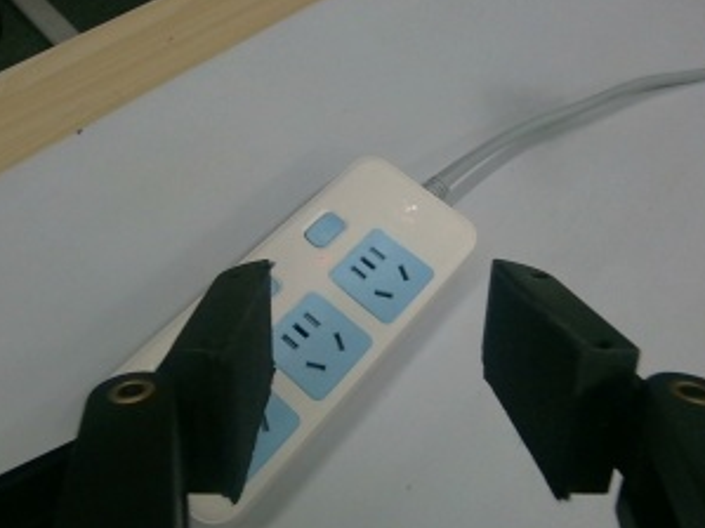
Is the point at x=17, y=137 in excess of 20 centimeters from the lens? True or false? true
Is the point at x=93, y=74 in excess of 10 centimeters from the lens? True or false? true
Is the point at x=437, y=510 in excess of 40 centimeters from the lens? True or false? false
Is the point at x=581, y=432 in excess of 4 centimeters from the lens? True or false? true
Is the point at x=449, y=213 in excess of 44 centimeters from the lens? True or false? false
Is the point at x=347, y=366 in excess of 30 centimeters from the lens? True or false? false
